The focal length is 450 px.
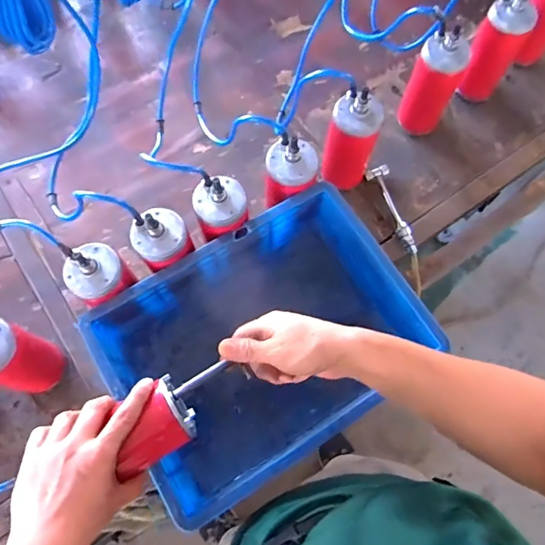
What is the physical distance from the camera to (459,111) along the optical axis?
0.875 meters

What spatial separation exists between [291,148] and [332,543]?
1.537ft

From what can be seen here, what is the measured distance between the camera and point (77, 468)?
0.416 metres

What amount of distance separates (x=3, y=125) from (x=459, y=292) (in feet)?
4.718

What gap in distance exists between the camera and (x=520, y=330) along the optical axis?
1.609m

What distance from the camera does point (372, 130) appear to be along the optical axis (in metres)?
0.669

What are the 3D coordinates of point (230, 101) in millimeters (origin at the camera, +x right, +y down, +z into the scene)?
(-81, -326, 858)

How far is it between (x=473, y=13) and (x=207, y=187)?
0.745 meters

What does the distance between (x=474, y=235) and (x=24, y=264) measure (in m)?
0.780

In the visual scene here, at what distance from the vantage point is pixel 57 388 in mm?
690

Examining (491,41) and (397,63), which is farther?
(397,63)

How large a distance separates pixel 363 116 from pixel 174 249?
34.0cm

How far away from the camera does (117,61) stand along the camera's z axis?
2.922 ft

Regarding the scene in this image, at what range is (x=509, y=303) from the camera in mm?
1624

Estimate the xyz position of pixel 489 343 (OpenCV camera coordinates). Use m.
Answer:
(0.760, 0.250, 1.590)

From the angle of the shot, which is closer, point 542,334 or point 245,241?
point 245,241

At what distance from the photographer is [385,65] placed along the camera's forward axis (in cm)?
91.2

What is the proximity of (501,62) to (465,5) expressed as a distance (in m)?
0.196

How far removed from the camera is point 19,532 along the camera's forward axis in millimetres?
398

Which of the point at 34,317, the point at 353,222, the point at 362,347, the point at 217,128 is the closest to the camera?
the point at 362,347

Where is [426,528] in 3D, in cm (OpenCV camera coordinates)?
(13.3, 22.1, 39.0)

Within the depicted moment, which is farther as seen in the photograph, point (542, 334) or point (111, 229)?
point (542, 334)

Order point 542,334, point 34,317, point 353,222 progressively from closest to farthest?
point 353,222
point 34,317
point 542,334
